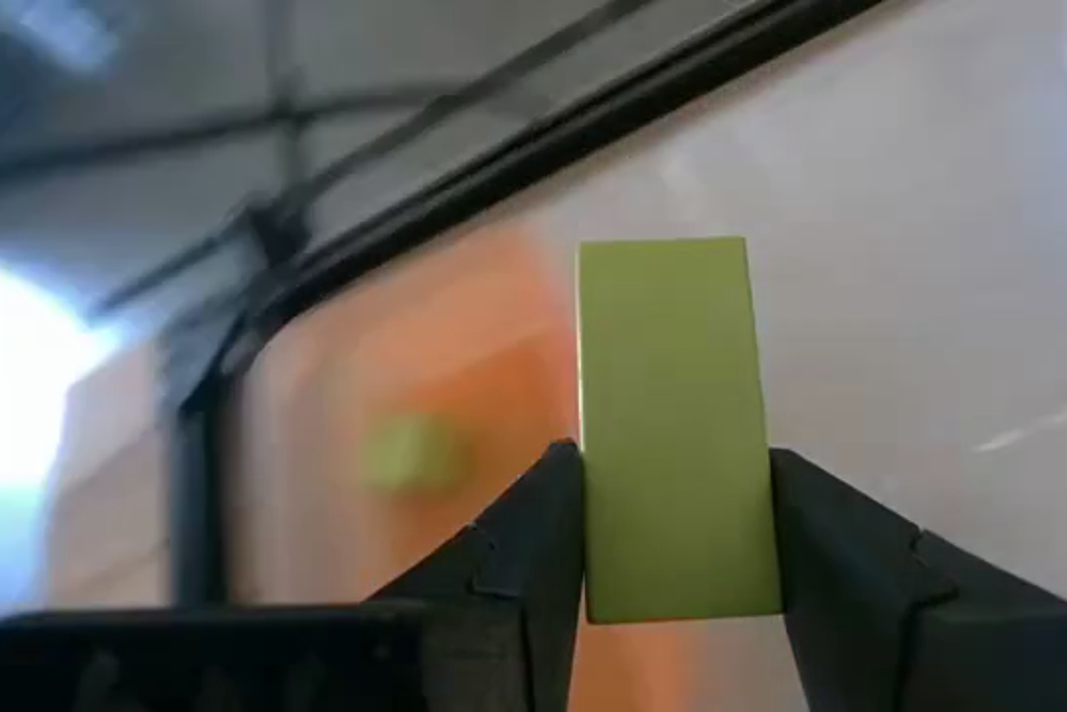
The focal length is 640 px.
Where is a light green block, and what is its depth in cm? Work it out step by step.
Pixel: (680, 521)
Endpoints: (670, 242), (684, 617)
Size in the image = sqrt((684 - 670)^2 + (617 - 242)^2) = 375 px
Real size: about 6.1 cm
Distance = focal length * real size / size in the image = 640 * 6.1 / 375 = 10.4 cm
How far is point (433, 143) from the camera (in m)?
1.460
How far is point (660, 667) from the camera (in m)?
0.237
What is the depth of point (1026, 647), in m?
0.046
